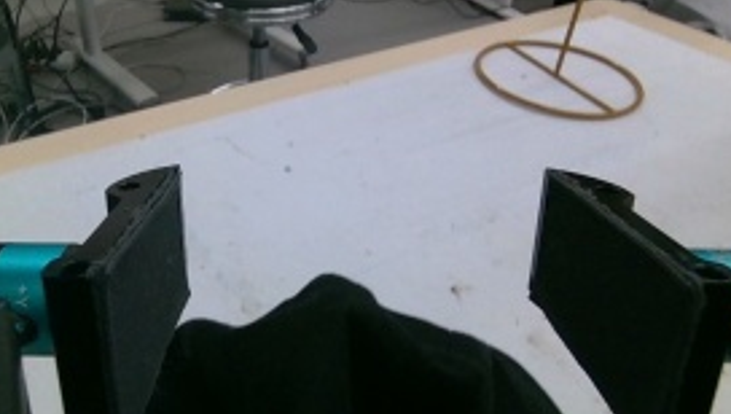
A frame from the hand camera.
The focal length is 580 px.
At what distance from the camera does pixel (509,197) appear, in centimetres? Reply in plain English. Pixel (509,197) appears at a camera distance of 43.2 centimetres.
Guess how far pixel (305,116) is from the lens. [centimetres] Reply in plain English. From the viewpoint of this photo, pixel (305,116) is 49.1 centimetres away.
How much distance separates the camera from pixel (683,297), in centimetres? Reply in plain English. The camera is separated from pixel (683,297) by 7.3 centimetres.
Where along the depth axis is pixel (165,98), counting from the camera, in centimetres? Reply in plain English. Seen from the camera, pixel (165,98) lies at a depth of 165.7 centimetres.
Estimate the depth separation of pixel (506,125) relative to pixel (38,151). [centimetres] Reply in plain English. How much farther pixel (506,125) is than pixel (38,151) from the camera: 8.1 centimetres.
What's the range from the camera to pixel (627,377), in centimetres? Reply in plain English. In camera coordinates, pixel (627,377) has a depth of 8.4 centimetres.
